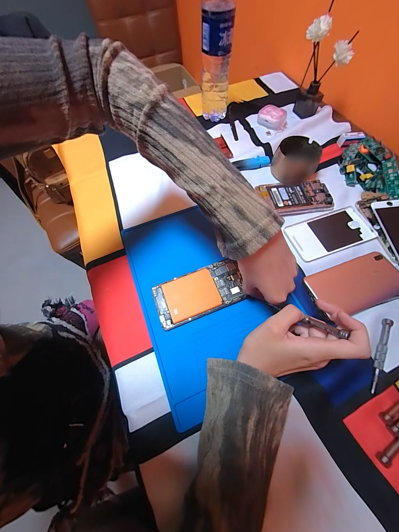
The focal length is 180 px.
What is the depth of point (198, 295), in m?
0.281
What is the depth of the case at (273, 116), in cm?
45.7
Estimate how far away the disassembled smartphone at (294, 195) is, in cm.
35.7
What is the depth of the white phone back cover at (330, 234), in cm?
33.4
